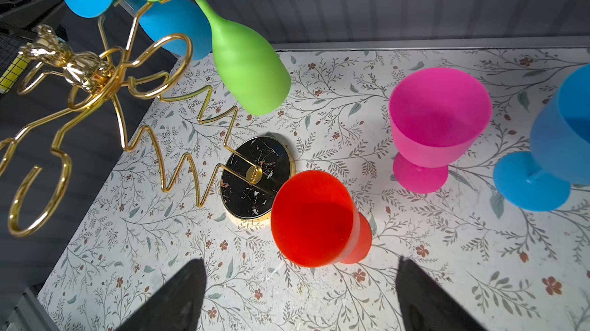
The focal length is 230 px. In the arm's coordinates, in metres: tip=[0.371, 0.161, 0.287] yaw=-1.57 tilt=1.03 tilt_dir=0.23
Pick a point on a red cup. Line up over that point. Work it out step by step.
Red cup: at (305, 205)
Going straight down, the gripper lands at: (367, 278)
Error right in the image ≈ -0.050 m
Error up in the image ≈ 0.071 m
Image right, in the arm's axes = (cos(yaw), sin(yaw)) = (cos(-1.57), sin(-1.57)) = (0.001, -1.000)
Image up, in the arm's axes = (-sin(yaw), cos(yaw)) = (1.000, 0.001)
Move = error right * image right + error up * image up = -0.050 * (0.001, -1.000) + 0.071 * (1.000, 0.001) = (0.071, 0.050) m
Goal = tip + move = (0.371, 0.161) + (0.071, 0.050) = (0.442, 0.211) m
Distance to move = sqrt(0.071^2 + 0.050^2) = 0.087 m
Lined up before the move (within 0.02 m)? 0.087 >= 0.02, so no
